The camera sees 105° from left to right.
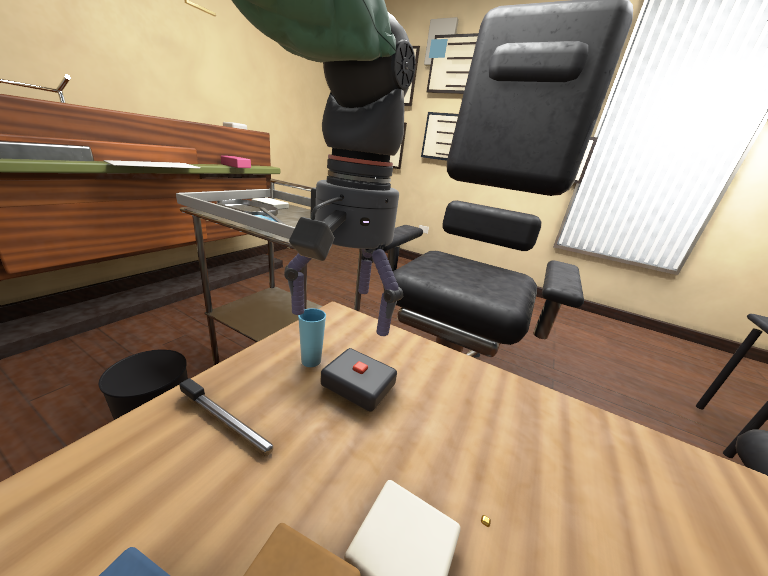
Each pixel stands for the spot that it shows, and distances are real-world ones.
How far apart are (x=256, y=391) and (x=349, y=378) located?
0.466 feet

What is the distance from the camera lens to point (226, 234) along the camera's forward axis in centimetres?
228.8

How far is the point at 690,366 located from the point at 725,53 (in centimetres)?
213.6

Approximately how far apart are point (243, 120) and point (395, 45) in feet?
9.623

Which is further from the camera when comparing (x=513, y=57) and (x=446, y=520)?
(x=513, y=57)

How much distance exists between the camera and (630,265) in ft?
8.585

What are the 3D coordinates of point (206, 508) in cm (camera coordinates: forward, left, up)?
(30.3, 18.1, -22.4)

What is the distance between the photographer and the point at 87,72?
1703 millimetres

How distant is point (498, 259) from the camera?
10.335 ft

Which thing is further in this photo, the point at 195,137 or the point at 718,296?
the point at 718,296

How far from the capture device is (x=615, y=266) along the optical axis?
267.2 centimetres

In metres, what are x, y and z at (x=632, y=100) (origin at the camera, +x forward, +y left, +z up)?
(2.286, -1.907, 1.439)

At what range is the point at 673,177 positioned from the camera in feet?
7.563

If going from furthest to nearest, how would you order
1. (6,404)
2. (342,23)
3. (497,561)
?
(6,404) > (497,561) > (342,23)

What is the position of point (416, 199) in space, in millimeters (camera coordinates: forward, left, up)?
(3389, -370, 1007)

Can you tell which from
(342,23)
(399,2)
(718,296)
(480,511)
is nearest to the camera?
(342,23)

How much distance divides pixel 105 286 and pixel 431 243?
2891 millimetres

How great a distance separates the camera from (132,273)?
2.198 metres

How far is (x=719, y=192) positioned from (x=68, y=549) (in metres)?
3.466

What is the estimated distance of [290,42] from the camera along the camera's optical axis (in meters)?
0.196

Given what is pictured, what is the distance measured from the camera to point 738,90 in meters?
2.022

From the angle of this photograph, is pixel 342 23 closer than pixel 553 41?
Yes

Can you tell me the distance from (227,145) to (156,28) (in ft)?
2.531
